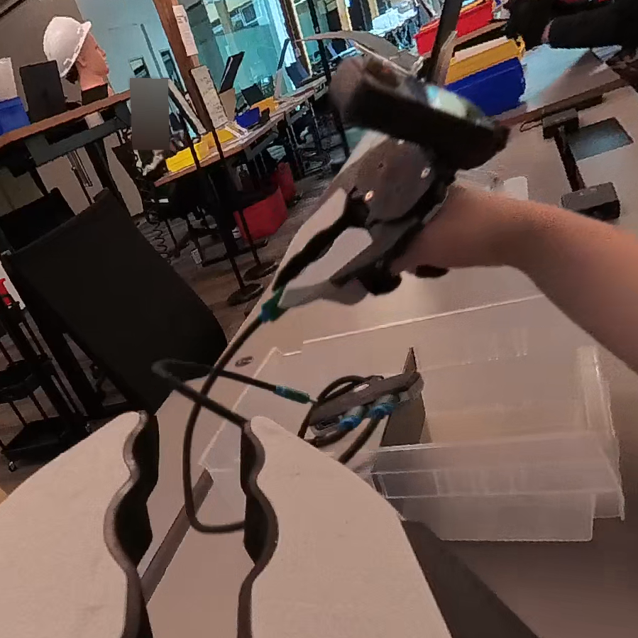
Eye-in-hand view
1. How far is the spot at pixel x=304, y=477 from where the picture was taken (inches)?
Roughly 4.0 in
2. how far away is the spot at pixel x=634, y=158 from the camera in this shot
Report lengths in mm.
Roughly 1279 mm
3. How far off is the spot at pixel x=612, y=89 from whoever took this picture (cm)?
Roughly 182.0 cm
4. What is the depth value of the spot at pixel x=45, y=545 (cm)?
Roughly 7.6 cm
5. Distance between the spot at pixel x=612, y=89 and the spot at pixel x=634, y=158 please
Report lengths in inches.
Roughly 24.5 in
